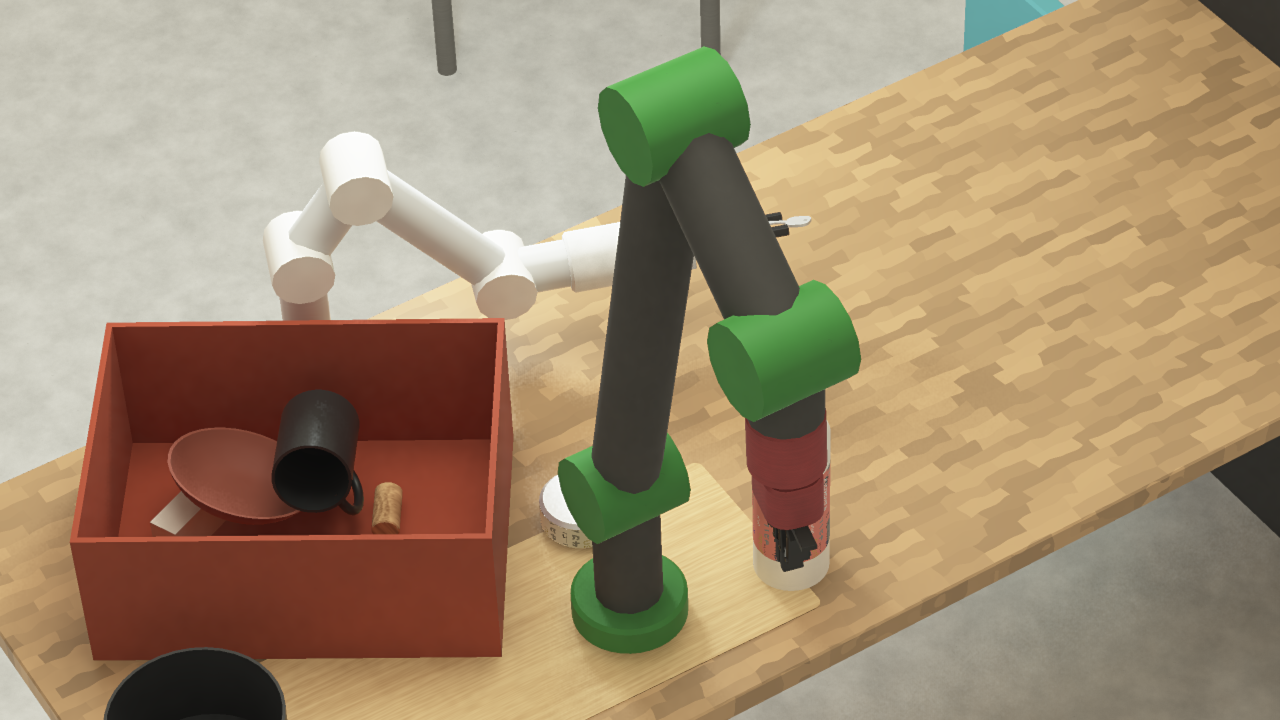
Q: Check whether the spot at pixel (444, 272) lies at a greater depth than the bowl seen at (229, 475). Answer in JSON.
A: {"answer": true}
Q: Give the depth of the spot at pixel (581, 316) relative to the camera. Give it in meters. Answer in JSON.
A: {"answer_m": 3.97}
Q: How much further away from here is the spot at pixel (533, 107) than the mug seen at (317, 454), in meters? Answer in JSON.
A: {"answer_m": 1.53}
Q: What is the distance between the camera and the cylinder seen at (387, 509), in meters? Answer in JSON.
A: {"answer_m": 3.73}
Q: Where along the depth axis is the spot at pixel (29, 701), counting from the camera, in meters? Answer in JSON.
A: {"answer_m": 4.52}
